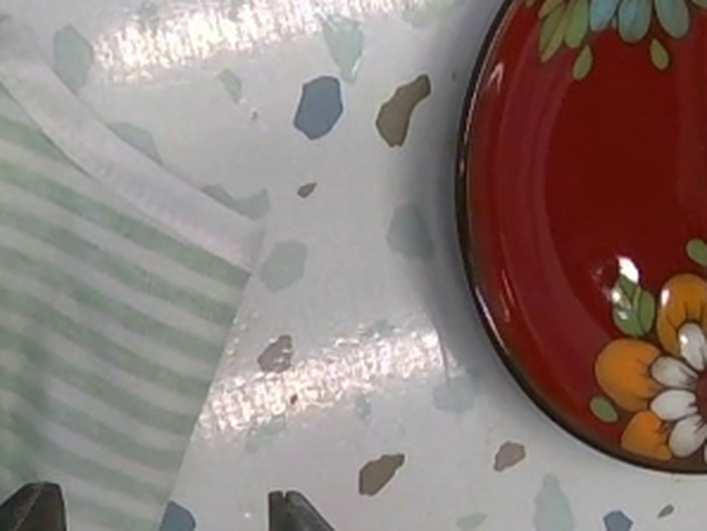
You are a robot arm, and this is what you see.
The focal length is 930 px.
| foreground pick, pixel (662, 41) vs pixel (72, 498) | Pixel (72, 498) |
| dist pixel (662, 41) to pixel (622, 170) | 3.4cm |
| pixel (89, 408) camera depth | 21.4cm |
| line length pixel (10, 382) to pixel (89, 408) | 2.2cm |
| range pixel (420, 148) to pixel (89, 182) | 8.7cm |
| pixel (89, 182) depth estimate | 21.3cm |
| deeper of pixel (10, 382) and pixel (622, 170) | Pixel (622, 170) |
